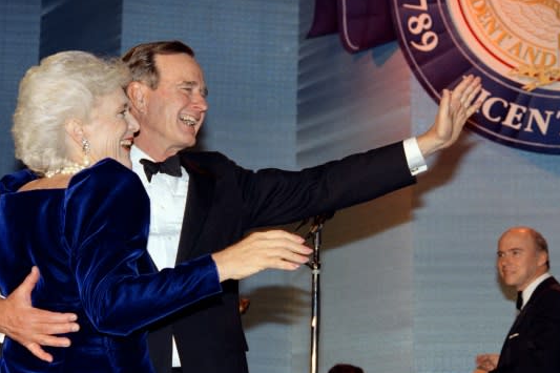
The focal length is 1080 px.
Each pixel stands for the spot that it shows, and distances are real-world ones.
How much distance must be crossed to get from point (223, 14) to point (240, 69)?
383mm

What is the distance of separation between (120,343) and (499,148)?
15.3ft

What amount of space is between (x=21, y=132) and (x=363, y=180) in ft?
4.18

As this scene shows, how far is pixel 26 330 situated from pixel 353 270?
178 inches

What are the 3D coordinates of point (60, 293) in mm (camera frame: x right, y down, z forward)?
(-443, 216, 2162)

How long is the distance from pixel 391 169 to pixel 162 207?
0.71m

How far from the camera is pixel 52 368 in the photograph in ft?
7.07

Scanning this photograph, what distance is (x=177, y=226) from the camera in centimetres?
310

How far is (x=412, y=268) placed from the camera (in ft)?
20.7

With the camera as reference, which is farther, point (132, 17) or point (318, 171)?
point (132, 17)

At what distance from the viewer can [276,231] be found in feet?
7.19

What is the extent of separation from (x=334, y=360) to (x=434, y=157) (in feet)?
4.52

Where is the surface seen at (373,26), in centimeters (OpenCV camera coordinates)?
(58, -99, 671)

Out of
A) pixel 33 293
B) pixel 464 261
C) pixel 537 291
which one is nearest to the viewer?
pixel 33 293

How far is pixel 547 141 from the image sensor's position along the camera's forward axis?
6361 mm

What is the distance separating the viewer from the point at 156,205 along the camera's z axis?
3.12m

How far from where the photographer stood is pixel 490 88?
6.49 meters

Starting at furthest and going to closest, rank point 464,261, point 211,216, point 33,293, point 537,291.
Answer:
point 464,261
point 537,291
point 211,216
point 33,293

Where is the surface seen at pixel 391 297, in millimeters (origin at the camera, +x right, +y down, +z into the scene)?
(660, 660, 6364)

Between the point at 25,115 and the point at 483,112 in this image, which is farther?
the point at 483,112

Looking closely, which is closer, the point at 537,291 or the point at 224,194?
the point at 224,194

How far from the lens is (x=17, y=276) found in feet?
7.41

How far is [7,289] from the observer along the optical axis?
229 centimetres
